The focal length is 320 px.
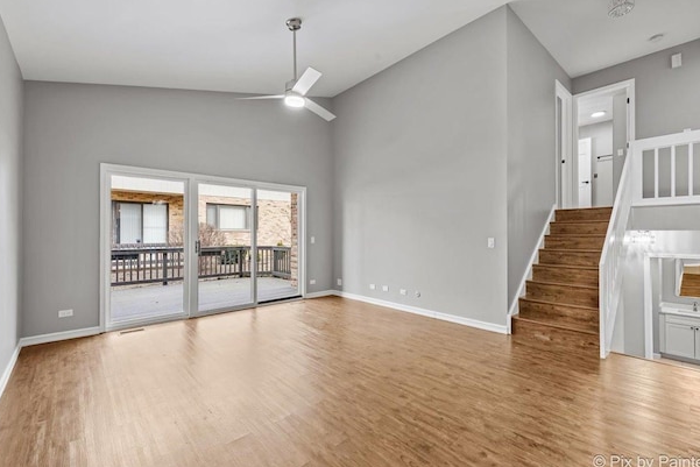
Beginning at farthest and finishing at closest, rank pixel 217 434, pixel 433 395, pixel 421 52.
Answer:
pixel 421 52
pixel 433 395
pixel 217 434

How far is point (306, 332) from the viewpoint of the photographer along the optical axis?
4299 mm

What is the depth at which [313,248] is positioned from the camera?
6.67 m

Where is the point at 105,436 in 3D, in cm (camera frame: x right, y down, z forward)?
(-161, 133, 213)

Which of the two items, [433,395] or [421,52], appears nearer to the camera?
[433,395]

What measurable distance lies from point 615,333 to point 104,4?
6885 millimetres

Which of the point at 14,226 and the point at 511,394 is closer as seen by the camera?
the point at 511,394

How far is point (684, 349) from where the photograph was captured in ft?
17.5

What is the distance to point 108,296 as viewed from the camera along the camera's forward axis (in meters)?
4.47

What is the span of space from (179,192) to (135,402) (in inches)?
134

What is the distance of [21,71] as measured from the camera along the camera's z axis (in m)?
3.78

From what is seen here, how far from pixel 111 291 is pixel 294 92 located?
3781mm

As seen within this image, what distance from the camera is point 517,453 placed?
1873 mm

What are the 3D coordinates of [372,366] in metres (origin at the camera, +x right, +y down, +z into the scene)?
(0.22, 1.32, 3.18)

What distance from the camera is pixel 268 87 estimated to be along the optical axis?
5456mm

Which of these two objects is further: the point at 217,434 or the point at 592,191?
the point at 592,191

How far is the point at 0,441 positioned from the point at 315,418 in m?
2.01

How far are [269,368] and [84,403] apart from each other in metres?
1.44

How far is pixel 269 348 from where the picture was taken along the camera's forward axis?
146 inches

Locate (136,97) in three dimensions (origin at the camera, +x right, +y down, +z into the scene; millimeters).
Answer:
(-3065, -1962, 4679)

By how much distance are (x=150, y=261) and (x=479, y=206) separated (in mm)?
5243

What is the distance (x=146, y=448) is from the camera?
1997 millimetres

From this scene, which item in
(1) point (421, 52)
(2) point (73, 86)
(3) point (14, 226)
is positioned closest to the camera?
(3) point (14, 226)
